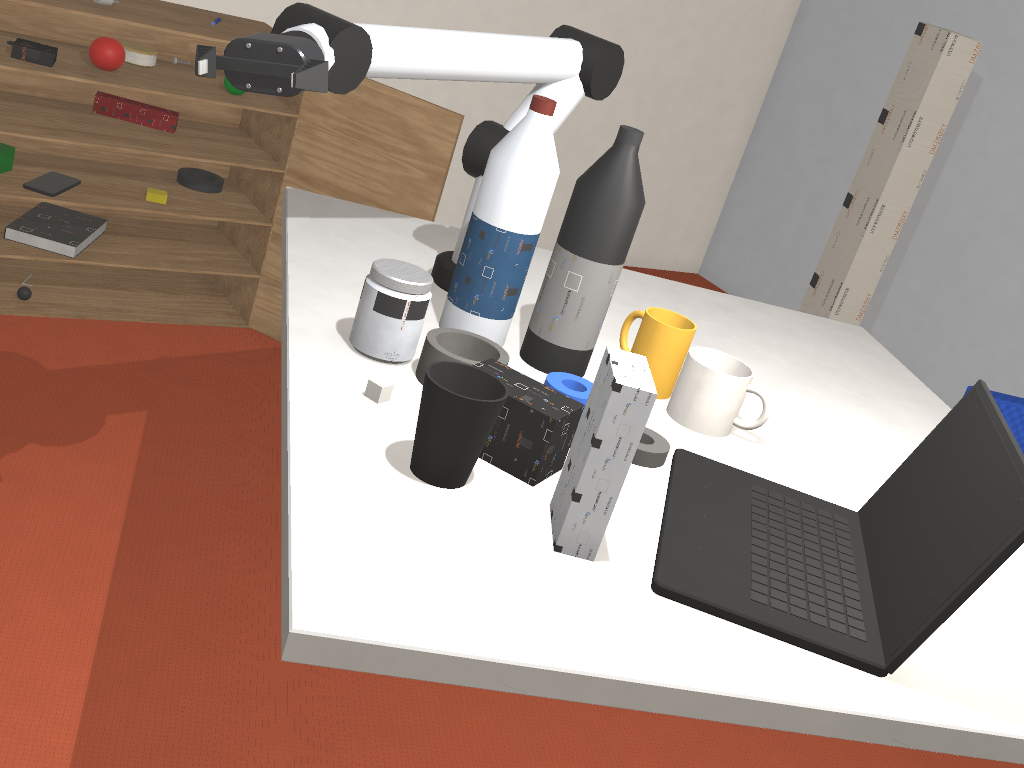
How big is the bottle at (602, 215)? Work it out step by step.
Actual size ~ 31.3 cm
Edges: (550, 372), (632, 127)
Size in the image = sqrt((632 - 550)**2 + (372 - 127)**2) = 258 px
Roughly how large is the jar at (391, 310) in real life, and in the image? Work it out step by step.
Actual size ~ 11.7 cm
Edges: (377, 360), (405, 262)
Size in the image = sqrt((405 - 377)**2 + (360 - 262)**2) = 102 px
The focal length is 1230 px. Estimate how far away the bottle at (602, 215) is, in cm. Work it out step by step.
Distance from the camera = focal length * actual size / size in the image = 1230 * 31.3 / 258 = 149.2 cm
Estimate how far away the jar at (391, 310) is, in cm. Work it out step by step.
Distance from the camera = focal length * actual size / size in the image = 1230 * 11.7 / 102 = 141.1 cm
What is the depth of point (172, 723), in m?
1.71
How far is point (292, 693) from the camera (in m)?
1.84
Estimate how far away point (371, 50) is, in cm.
142.2
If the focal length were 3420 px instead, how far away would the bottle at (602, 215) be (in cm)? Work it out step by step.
Distance from the camera = focal length * actual size / size in the image = 3420 * 31.3 / 258 = 414.9 cm
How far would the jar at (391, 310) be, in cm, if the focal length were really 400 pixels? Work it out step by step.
Distance from the camera = focal length * actual size / size in the image = 400 * 11.7 / 102 = 45.9 cm
